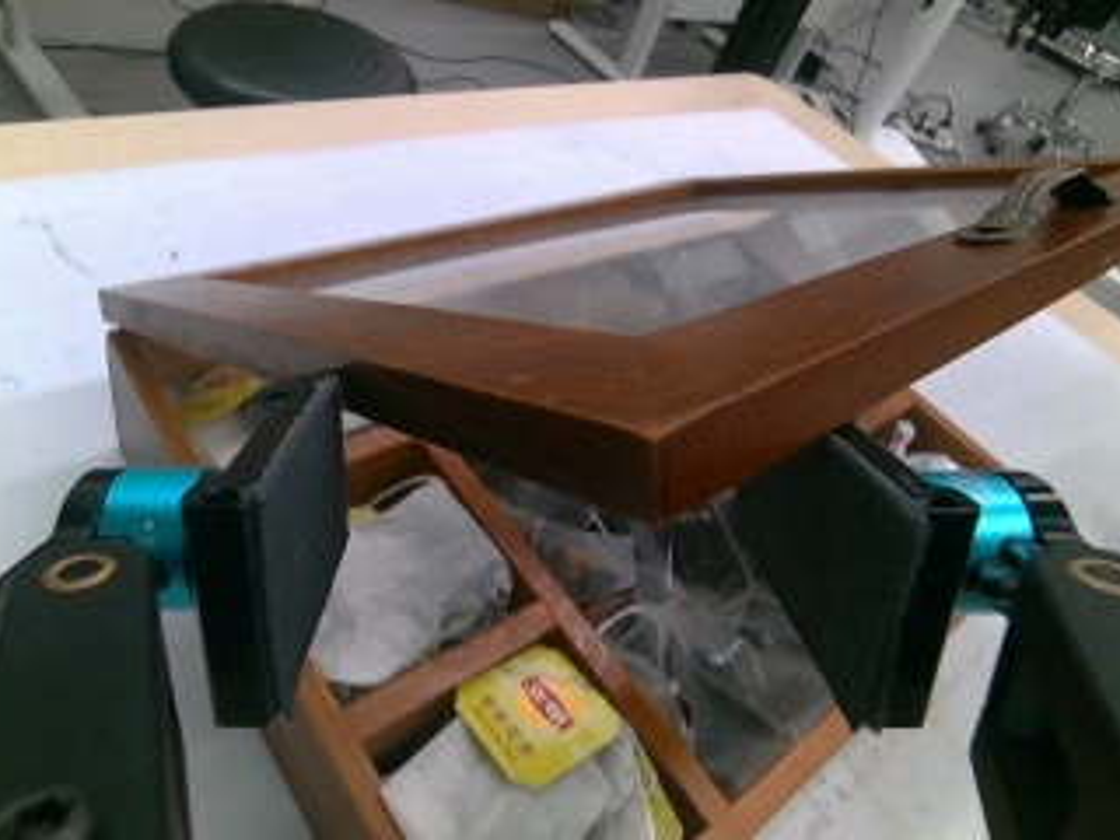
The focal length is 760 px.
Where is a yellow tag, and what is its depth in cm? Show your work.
Location: (540, 719)
Edge pixels: (503, 667), (576, 765)
Span in the image = sqrt((576 - 503)^2 + (765 - 667)^2) = 122 px
Actual span ≈ 2.7 cm
Distance = focal length * actual span / span in the image = 760 * 2.7 / 122 = 16.8 cm
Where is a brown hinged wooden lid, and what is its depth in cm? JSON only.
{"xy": [642, 376], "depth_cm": 8.4}
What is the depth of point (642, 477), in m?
0.072
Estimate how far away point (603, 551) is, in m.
0.203
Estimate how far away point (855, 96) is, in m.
2.765
